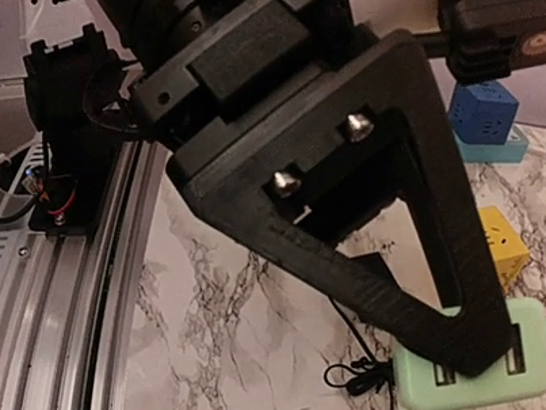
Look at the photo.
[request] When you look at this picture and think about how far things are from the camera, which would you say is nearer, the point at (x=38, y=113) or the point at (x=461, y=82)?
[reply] point at (x=461, y=82)
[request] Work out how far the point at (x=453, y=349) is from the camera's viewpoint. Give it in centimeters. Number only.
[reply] 9.7
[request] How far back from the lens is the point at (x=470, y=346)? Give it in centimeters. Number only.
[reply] 9.7
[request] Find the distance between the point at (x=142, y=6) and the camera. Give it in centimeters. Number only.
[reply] 15.1
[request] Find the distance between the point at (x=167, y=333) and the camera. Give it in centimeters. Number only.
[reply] 34.2
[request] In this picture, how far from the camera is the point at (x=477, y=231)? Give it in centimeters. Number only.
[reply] 10.0
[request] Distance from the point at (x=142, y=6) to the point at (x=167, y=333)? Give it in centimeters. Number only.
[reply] 25.6
